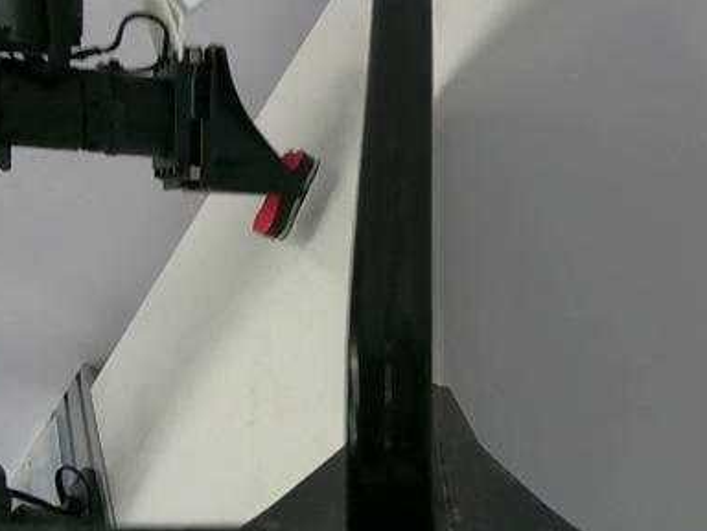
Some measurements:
point (509, 408) vs point (192, 340) nearer: point (509, 408)
greater camera distance (point (453, 360), point (278, 94)): point (278, 94)
distance from camera to point (177, 426): 62.4cm
range offset point (520, 356) behind point (365, 345): 27.2cm
est. distance point (365, 345) to point (509, 408): 27.8cm
point (520, 356) → point (453, 360) length: 4.6cm
